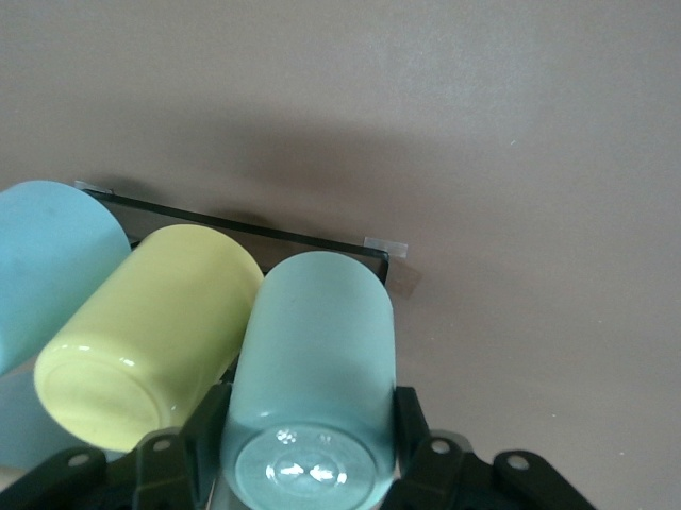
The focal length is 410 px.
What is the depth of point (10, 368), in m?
0.163
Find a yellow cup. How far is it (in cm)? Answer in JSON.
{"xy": [138, 356], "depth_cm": 14.2}
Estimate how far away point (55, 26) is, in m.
0.254
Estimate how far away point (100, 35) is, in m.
0.254
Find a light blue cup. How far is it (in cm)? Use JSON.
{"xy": [309, 435], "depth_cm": 11.9}
